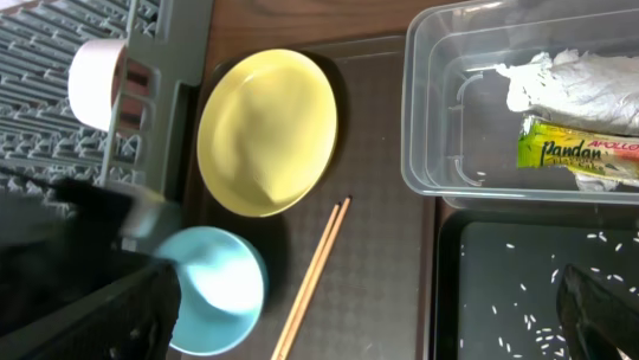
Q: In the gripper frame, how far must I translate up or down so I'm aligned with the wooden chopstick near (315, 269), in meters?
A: 0.188 down
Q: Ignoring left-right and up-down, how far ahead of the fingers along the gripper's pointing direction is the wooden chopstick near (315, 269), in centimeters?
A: 22.5
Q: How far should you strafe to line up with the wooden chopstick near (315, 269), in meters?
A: 0.049 left
